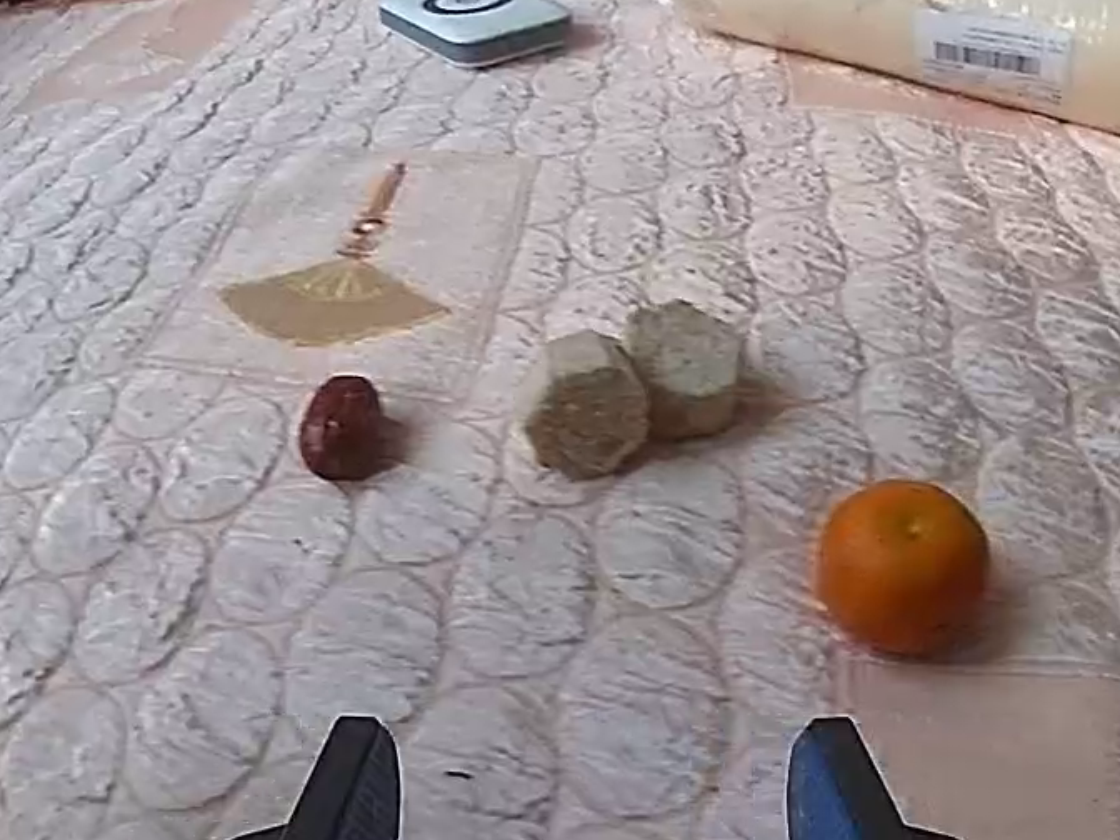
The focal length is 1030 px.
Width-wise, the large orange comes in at 0.03 m.
